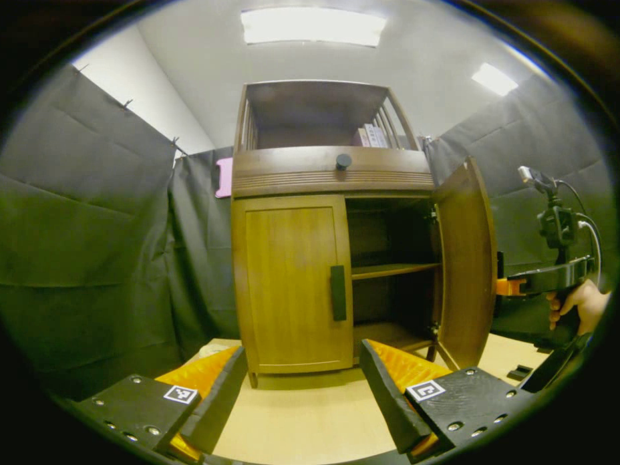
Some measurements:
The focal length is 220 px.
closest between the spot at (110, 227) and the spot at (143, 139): The spot at (110, 227).
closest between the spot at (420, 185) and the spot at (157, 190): The spot at (420, 185).
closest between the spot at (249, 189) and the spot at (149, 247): The spot at (249, 189).
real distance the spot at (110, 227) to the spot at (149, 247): 35.0 cm.
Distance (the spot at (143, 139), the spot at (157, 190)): 49.2 cm.
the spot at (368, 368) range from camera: 11.6 cm.
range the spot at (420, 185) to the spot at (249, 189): 56.5 cm.
